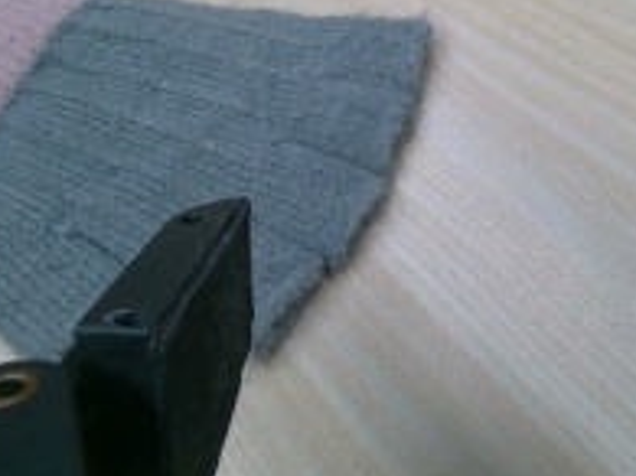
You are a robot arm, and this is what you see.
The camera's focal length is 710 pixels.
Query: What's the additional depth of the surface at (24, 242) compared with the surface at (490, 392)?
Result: 38 mm
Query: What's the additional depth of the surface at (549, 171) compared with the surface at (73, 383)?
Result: 89 mm
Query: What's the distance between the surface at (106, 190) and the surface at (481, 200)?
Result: 90 mm
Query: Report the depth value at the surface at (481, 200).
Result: 159 mm
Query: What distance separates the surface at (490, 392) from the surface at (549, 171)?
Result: 54 mm
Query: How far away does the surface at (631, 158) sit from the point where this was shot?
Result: 156 mm
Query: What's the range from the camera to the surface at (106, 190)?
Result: 178 mm
